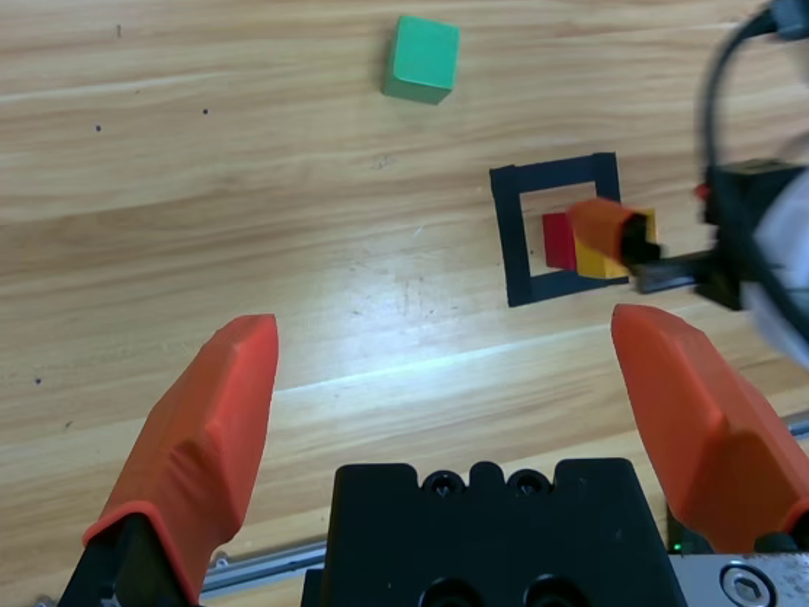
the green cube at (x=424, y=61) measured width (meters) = 0.046
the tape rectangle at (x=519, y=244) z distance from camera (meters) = 0.427
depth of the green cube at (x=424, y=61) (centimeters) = 36.0
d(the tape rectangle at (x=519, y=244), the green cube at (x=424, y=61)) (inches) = 5.8
